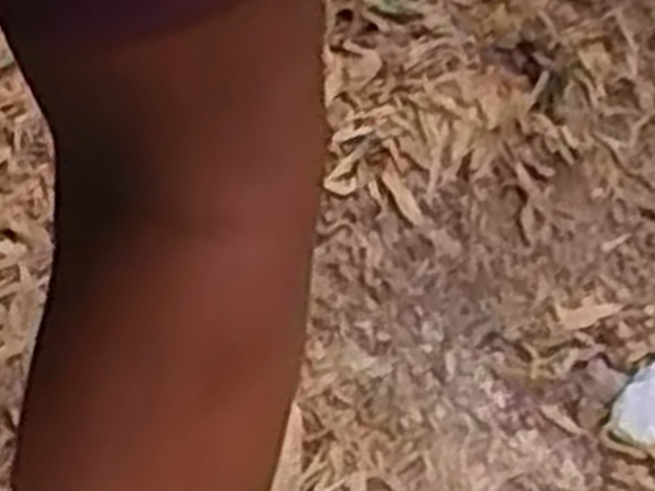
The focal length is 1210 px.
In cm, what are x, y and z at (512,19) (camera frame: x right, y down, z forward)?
(10.5, -13.3, 75.4)

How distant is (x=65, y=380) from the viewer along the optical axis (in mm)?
323

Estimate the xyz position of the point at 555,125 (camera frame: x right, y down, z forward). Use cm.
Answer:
(12.3, -6.7, 71.9)

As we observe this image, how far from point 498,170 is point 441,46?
3.48 inches

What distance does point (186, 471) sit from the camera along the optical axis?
1.051 ft

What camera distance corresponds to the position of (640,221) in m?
0.722

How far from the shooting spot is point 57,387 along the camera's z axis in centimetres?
32.8

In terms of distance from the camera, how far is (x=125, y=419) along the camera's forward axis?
12.29 inches

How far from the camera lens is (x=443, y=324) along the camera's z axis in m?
0.669

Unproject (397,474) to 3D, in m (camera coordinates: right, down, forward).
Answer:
(0.033, 0.113, 0.610)

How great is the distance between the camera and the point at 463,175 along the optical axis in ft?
2.313

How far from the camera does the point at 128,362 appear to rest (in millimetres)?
308

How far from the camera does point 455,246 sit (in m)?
0.697
